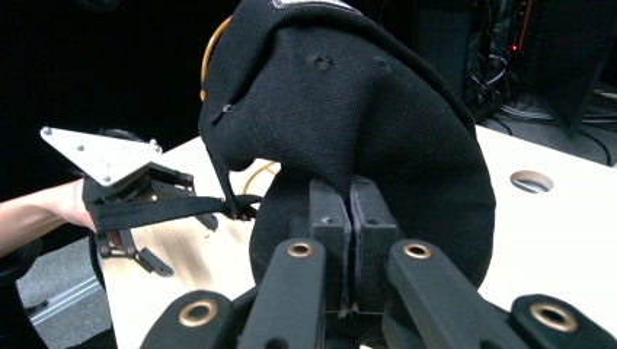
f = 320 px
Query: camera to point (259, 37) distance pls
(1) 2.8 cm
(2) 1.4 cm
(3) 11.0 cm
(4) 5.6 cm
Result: (3)
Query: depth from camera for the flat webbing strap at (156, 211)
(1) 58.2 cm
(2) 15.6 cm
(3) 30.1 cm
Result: (3)
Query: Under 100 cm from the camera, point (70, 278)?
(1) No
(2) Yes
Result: (1)
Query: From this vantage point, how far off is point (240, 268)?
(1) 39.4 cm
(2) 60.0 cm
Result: (1)
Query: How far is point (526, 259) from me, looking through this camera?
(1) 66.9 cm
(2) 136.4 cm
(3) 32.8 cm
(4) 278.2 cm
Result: (3)
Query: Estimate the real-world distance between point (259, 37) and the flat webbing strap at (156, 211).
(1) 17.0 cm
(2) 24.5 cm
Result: (2)
